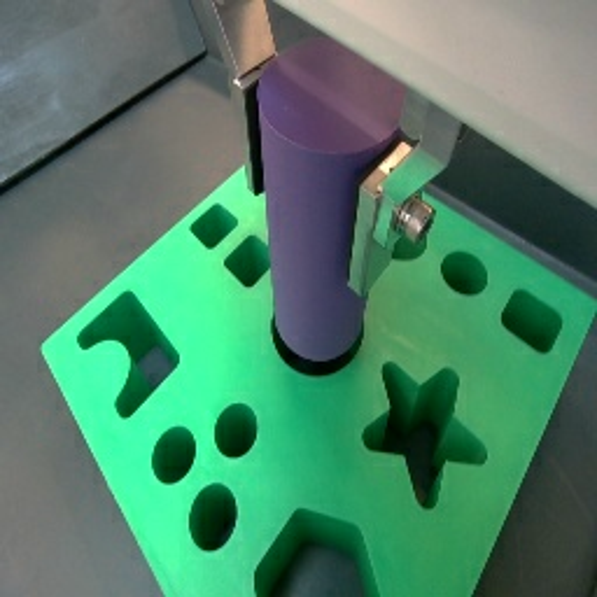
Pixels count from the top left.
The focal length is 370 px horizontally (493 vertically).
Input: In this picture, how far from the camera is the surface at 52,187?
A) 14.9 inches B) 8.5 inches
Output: A) 14.9 inches
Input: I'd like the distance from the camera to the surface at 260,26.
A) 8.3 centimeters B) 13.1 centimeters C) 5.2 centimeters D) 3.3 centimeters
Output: B) 13.1 centimeters
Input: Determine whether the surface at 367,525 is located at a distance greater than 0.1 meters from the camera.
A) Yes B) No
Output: A) Yes
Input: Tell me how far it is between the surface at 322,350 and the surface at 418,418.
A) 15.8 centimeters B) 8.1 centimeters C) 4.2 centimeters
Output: B) 8.1 centimeters
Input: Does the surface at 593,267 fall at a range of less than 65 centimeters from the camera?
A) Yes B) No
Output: A) Yes
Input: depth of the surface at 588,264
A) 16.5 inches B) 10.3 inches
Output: B) 10.3 inches
